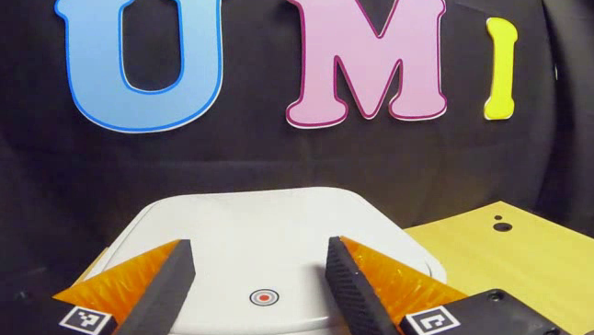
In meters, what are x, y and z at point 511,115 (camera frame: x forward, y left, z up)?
(0.655, -0.612, 0.133)

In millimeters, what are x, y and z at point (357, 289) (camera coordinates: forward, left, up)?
(107, -25, -55)

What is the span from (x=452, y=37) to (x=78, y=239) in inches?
39.13

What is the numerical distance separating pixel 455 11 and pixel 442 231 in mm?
608

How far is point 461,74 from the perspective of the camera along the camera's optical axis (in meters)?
0.562

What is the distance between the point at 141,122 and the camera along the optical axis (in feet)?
1.495

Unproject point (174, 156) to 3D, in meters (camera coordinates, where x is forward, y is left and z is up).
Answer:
(0.508, 0.225, 0.018)

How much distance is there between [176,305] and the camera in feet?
0.360

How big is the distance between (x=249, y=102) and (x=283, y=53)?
0.114 m

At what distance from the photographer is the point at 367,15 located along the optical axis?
1.526 ft

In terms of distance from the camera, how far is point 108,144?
1.521ft

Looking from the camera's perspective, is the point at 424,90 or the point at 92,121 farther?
the point at 424,90

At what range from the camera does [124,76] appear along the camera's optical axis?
412 millimetres

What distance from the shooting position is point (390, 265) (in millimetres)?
122

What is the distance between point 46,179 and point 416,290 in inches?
26.36

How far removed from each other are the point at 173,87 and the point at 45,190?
15.78 inches

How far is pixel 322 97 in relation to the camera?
51.5 cm

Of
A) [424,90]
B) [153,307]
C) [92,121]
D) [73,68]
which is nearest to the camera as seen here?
[153,307]

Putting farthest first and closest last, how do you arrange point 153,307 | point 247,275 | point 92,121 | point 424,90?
1. point 424,90
2. point 92,121
3. point 247,275
4. point 153,307

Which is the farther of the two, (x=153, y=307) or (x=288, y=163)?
(x=288, y=163)

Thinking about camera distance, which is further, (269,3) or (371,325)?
(269,3)

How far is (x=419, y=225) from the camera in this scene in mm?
735

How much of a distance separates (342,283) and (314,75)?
443 mm
